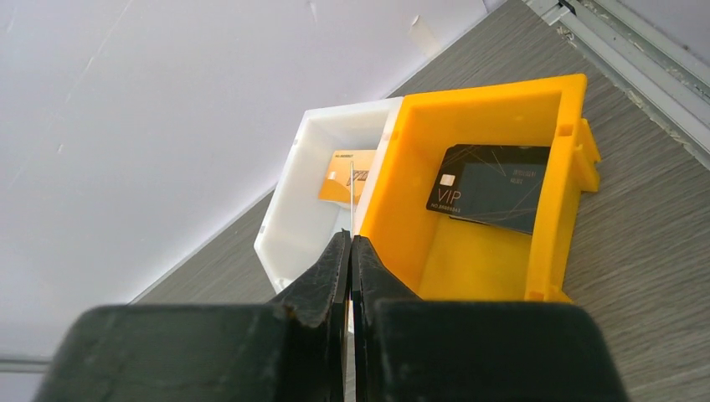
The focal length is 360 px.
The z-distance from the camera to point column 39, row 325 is 67.5 cm.
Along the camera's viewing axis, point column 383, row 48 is 37.2 cm out.
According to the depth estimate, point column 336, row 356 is 5.7 cm from the camera.
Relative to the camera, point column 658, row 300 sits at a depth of 19.9 cm.
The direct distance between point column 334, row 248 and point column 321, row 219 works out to 23.9 cm.
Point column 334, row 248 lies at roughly 12.4 cm from the camera.
